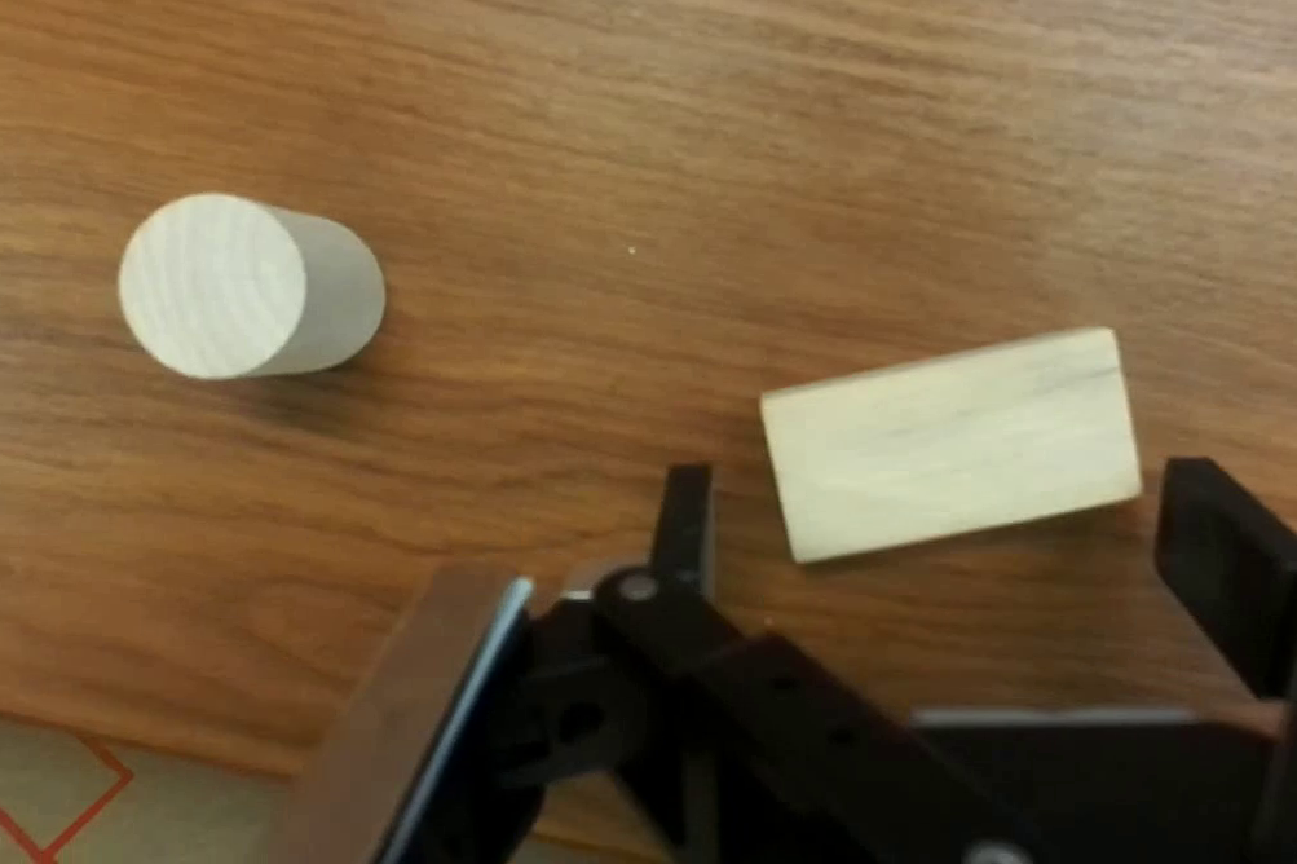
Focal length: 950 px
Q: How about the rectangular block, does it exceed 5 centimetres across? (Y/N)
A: N.
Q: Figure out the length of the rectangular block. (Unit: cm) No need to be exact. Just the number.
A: 6
